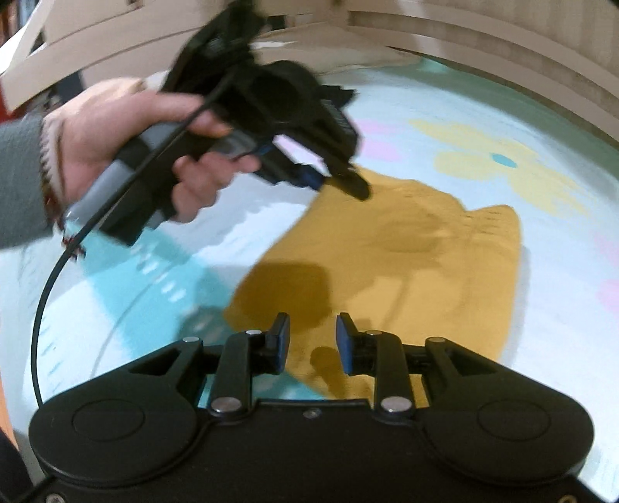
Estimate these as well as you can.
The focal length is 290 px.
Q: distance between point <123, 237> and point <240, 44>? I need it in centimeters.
13.1
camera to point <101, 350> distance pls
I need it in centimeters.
18.4
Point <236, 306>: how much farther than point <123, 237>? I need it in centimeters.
6.5
